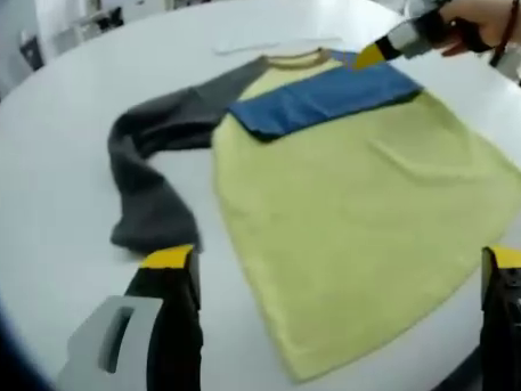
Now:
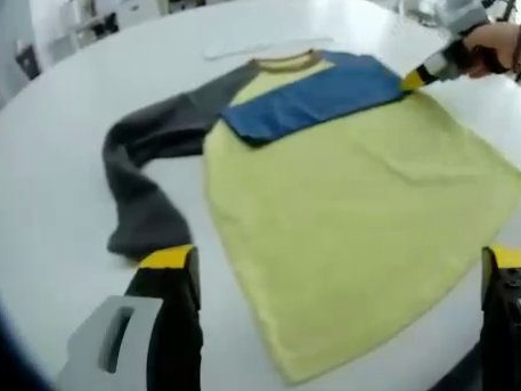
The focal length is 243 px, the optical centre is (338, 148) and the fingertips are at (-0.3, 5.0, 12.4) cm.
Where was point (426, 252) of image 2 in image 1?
[433, 251]
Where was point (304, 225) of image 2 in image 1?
[314, 221]
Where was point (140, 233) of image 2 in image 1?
[145, 226]
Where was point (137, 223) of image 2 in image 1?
[142, 217]
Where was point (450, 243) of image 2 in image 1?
[455, 244]
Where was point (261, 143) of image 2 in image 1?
[271, 138]
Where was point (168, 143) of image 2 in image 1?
[175, 135]
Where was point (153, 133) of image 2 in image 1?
[160, 125]
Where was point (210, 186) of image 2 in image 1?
[218, 180]
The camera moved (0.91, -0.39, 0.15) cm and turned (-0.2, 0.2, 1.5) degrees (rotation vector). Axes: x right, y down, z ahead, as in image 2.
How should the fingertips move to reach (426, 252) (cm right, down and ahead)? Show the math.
Same point in image 1: (433, 251)
Lens distortion: too large to triangulate
Estimated depth: about 19.4 cm
Right of the camera: about 8.0 cm
Down from the camera: about 9.3 cm
Offset = (right, down, depth) - fingertips = (8.0, 9.3, 19.4) - (-0.3, 5.0, 12.4) = (8.3, 4.3, 7.0) cm
Between the fingers? no
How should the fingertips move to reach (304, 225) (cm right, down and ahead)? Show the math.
Same point in image 1: (314, 221)
Lens distortion: small
Without the rotation = (314, 221) rotated by (0.2, -0.2, -1.5) degrees = (315, 221)
Shift in x = 315 - 304 = 11 px
Pixels from centre = 315 - 338 = -23 px
Depth = (focal length * move right - pixels from centre * move ahead) / shift = (243 * 0.91 - (-23) * 0.15) / 11 = (221.13 - (-3.45)) / 11 = 224.58 / 11 = 20.4 cm
Right of the camera: about -2.9 cm
Down from the camera: about 6.7 cm
Offset = (right, down, depth) - fingertips = (-2.9, 6.7, 20.4) - (-0.3, 5.0, 12.4) = (-2.6, 1.7, 8.0) cm
Between the fingers? no
